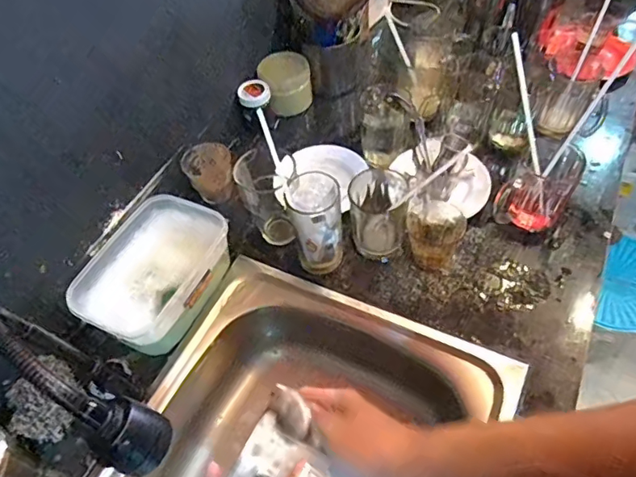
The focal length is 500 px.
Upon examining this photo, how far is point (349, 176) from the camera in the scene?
0.780 m

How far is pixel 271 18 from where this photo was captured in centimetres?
84.4

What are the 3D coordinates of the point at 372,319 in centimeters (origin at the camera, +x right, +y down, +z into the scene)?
(7.0, 10.3, 64.4)

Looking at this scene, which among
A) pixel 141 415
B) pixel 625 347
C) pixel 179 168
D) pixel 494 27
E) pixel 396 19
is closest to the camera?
pixel 141 415

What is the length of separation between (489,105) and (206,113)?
452mm

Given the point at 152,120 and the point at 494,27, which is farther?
the point at 494,27

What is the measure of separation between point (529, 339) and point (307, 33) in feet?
1.940

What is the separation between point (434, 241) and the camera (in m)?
0.707

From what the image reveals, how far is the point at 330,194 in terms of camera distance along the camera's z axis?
604 mm

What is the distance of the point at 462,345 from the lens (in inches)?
24.18

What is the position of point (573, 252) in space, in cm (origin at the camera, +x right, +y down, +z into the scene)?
(34.8, 1.9, 69.1)

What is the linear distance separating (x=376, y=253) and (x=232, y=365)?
0.257 m

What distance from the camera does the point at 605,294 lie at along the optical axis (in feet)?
4.216

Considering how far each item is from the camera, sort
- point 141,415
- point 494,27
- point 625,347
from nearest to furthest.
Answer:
point 141,415 → point 494,27 → point 625,347

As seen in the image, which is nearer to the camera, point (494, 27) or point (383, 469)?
point (383, 469)

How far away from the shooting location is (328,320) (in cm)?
66.0

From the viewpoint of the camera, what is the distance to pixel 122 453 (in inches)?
14.43

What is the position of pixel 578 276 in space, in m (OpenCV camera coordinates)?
(0.345, 0.050, 0.673)

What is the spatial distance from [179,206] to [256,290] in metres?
0.156

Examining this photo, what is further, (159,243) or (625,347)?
(625,347)

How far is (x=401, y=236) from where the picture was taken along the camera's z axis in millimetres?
672

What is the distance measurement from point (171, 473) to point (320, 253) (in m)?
0.344

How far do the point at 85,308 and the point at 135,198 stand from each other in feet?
0.571
